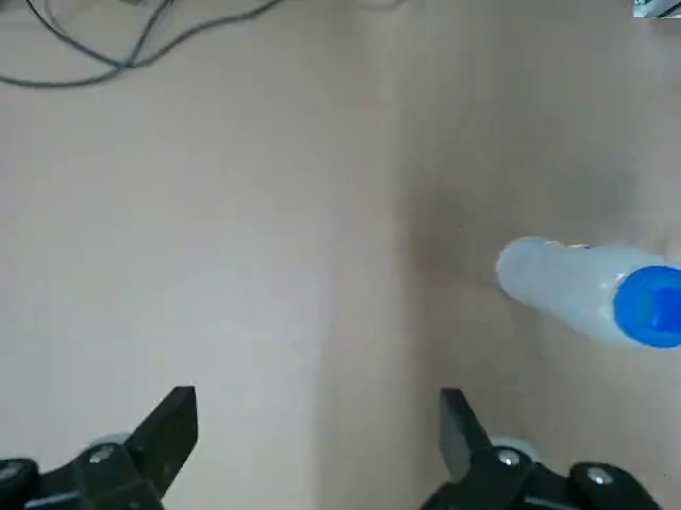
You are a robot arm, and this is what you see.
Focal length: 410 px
How far is point column 19, row 384 from me, looking through this camera, in centimetres?
58.0cm
Need the farther of point column 629, row 338 and point column 299, row 85 from the camera.
Point column 299, row 85
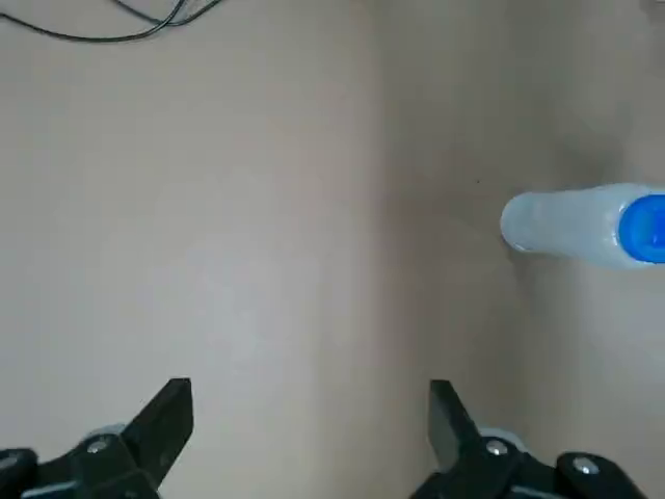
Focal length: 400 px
How far is point column 505, row 276 from me, looking through this camera, in centimetres?
60.1cm
